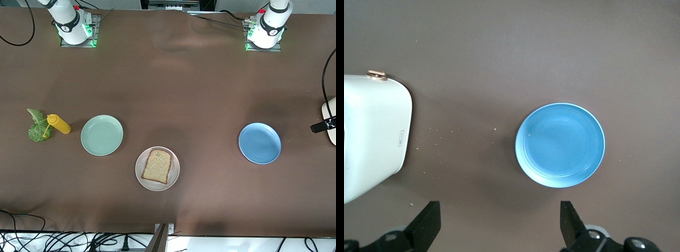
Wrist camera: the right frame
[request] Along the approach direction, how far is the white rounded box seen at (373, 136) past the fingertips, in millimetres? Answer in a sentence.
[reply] The approach-axis offset between the TCP and the white rounded box seen at (373, 136) is 194 mm.
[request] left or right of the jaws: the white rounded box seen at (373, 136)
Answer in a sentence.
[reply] With respect to the fingers, the white rounded box seen at (373, 136) is located on the left.
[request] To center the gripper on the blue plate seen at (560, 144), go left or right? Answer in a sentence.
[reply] The blue plate seen at (560, 144) lies to the gripper's right.
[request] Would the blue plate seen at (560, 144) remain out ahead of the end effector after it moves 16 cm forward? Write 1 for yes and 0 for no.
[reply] 1
